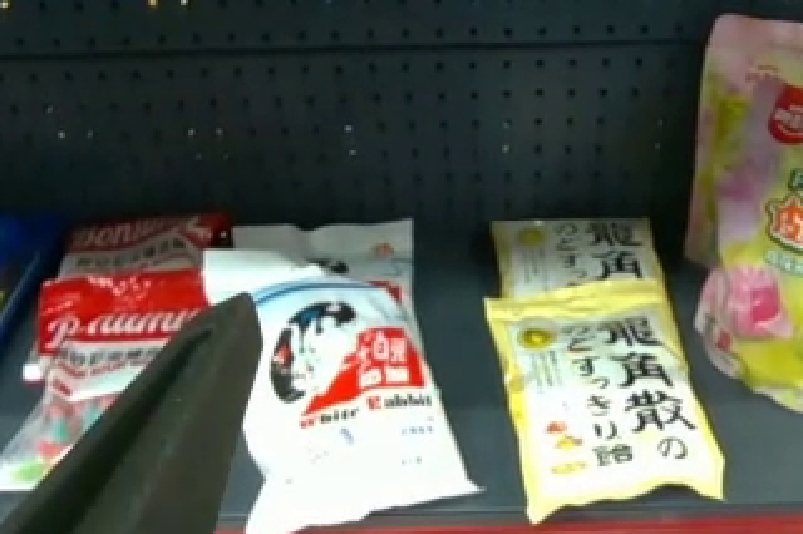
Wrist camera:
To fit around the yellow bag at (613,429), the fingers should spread 11.9 centimetres.
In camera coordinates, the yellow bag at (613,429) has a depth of 52.1 centimetres.
